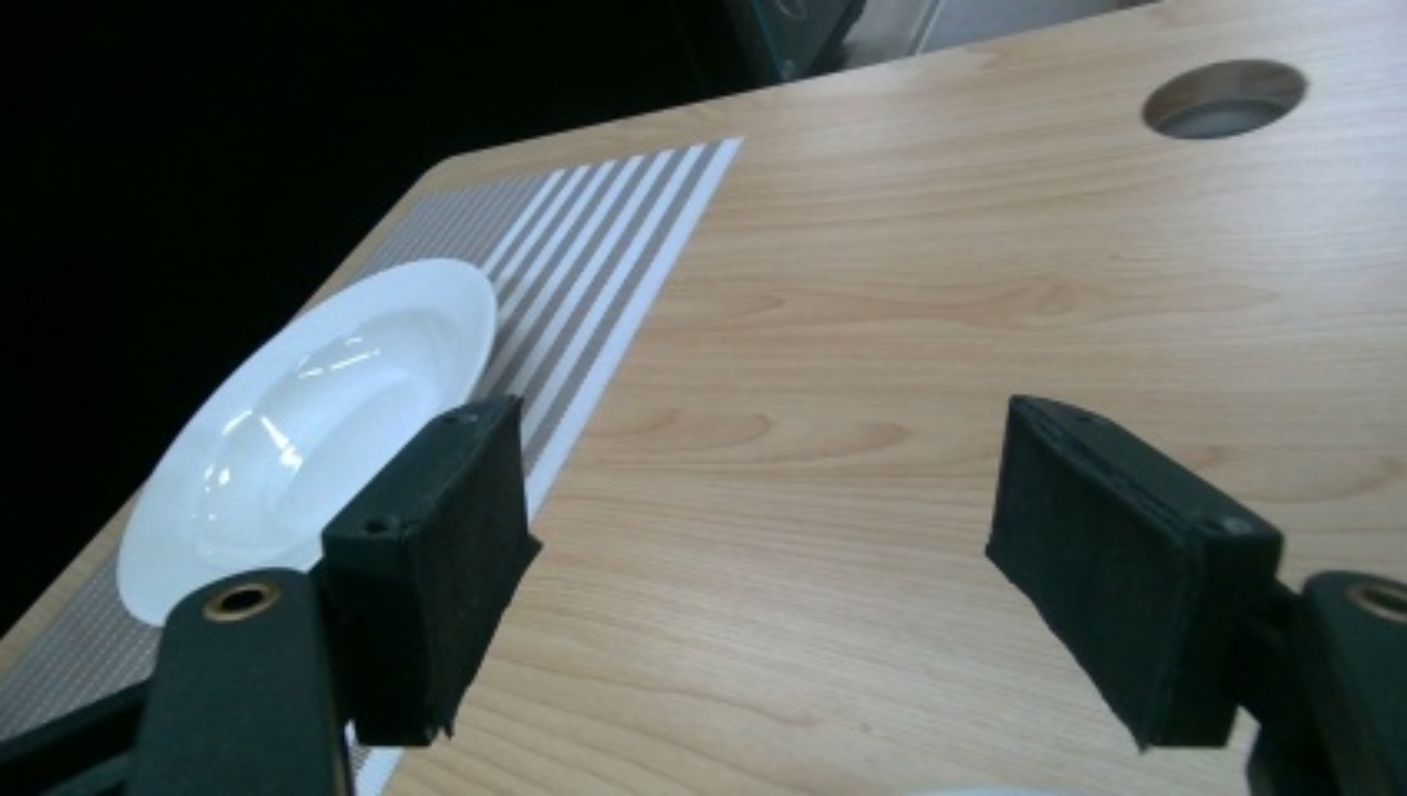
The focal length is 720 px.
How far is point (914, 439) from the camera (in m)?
0.231
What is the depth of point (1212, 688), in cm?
6.7
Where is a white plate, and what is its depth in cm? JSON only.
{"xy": [379, 356], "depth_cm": 39.3}
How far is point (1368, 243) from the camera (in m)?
0.208
